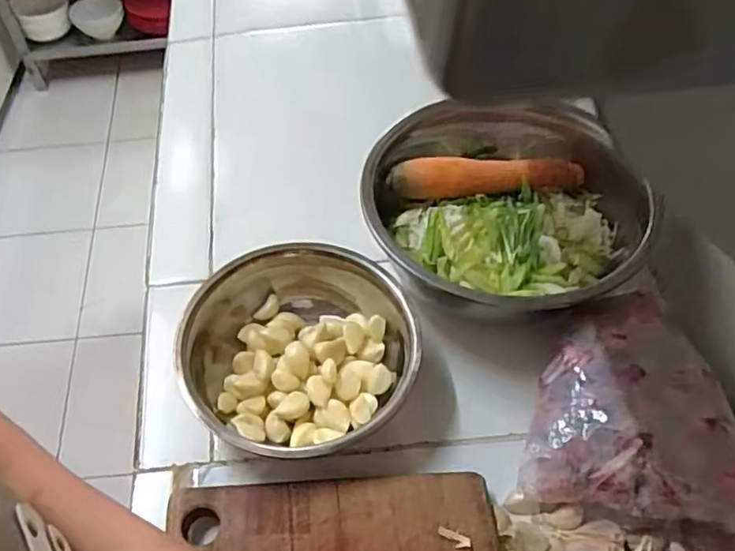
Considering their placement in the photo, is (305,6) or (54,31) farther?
(54,31)

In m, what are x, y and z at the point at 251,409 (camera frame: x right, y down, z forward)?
(-0.092, 0.107, 0.460)

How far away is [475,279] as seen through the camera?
0.49 m

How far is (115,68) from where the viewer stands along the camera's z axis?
233.7 cm

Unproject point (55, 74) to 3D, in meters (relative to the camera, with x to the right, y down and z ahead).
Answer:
(-1.197, -0.755, 2.296)

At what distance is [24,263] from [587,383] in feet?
6.51

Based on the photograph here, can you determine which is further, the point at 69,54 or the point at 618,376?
the point at 69,54

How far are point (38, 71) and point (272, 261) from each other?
2.23 m

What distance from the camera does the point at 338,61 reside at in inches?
35.46

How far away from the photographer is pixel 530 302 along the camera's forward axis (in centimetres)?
44.9

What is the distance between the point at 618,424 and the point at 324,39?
67.0 centimetres

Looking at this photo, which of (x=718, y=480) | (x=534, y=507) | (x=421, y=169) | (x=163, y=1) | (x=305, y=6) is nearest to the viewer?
(x=718, y=480)

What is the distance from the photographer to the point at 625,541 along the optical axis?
1.340 feet

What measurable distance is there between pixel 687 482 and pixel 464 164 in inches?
11.73

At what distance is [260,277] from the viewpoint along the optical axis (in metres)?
0.52

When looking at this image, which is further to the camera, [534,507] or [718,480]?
[534,507]

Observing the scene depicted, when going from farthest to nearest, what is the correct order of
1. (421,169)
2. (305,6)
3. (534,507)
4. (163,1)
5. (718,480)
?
(163,1) > (305,6) > (421,169) > (534,507) > (718,480)

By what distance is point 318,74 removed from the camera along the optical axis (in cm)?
93.3

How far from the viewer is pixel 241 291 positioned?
51.4 cm

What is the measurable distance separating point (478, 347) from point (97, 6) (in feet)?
7.37

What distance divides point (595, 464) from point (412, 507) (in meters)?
0.12

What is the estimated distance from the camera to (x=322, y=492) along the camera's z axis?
1.353 ft

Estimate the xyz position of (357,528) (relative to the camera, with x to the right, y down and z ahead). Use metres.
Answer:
(-0.008, 0.174, 0.398)
